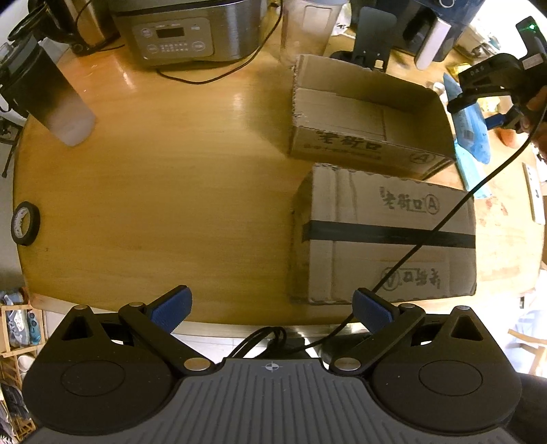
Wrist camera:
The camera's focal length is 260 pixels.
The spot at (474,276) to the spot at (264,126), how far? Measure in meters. 0.343 meters
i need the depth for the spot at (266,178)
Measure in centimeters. 32.1 centimeters
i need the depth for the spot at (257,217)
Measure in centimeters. 31.1 centimeters
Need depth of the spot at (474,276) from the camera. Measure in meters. 0.233 meters
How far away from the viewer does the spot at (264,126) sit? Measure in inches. 13.2 inches
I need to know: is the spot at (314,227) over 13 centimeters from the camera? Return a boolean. true
